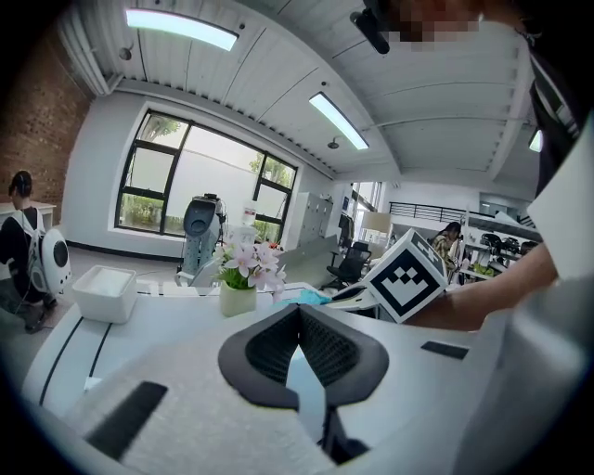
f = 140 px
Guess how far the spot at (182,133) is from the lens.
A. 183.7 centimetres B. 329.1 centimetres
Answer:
A. 183.7 centimetres
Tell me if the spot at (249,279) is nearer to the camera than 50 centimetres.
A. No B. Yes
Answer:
B. Yes
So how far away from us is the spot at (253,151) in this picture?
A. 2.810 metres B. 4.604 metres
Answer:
A. 2.810 metres
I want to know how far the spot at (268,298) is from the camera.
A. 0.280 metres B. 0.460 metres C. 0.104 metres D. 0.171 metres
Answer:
B. 0.460 metres
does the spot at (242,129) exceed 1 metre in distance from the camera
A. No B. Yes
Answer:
B. Yes
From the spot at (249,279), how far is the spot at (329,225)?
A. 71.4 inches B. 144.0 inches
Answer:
B. 144.0 inches
